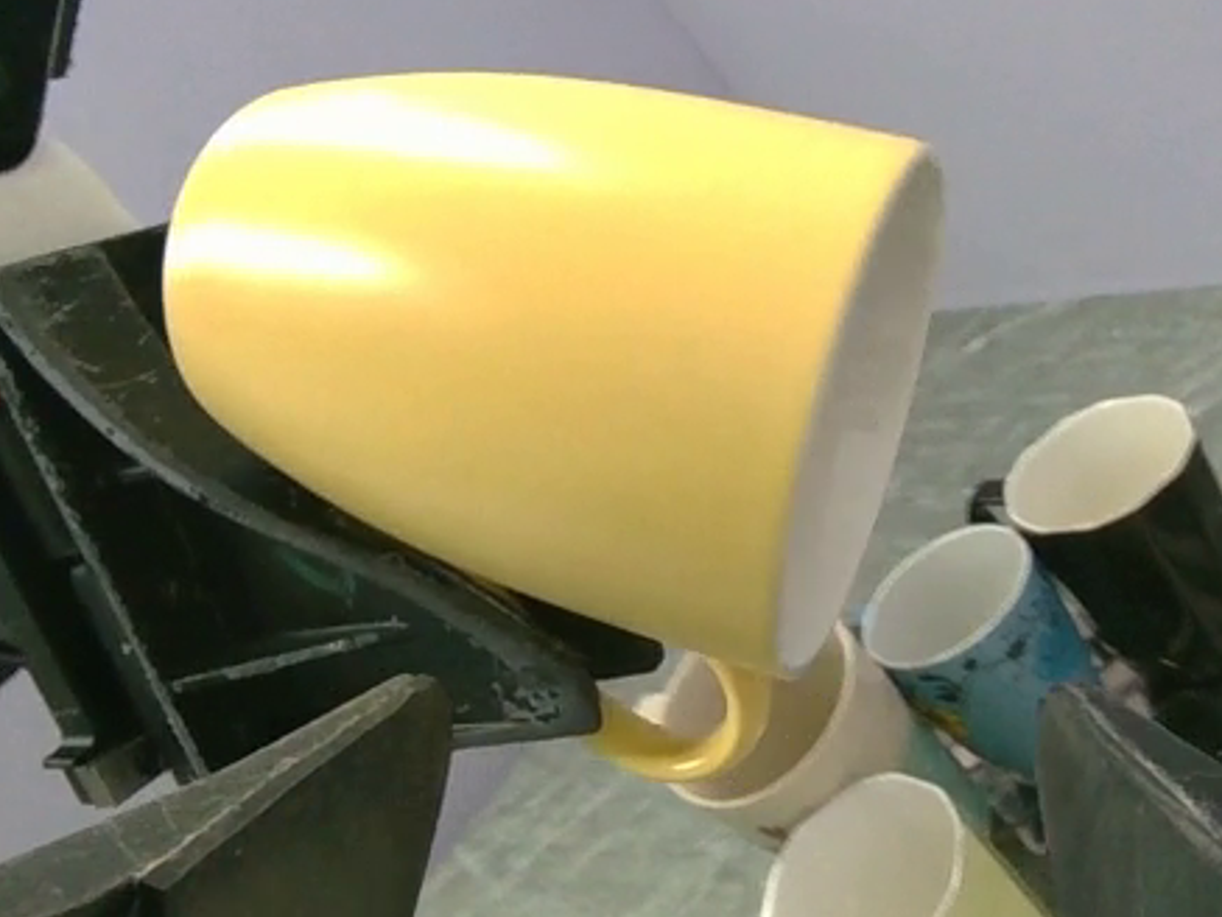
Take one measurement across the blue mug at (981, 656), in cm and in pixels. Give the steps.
Real span ≈ 7.5 cm
Endpoints: (917, 711), (1058, 591)
Span in pixels = √((1058 − 917)² + (711 − 591)²) = 185 px
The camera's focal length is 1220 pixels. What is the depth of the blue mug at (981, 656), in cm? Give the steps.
Distance from the camera = focal length × real span / span in pixels = 1220 × 7.5 / 185 = 49.5 cm
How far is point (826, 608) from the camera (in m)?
0.180
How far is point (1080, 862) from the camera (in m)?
0.127
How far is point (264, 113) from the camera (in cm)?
17.4
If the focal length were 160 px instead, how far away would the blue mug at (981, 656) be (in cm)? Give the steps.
Distance from the camera = focal length × real span / span in pixels = 160 × 7.5 / 185 = 6.5 cm
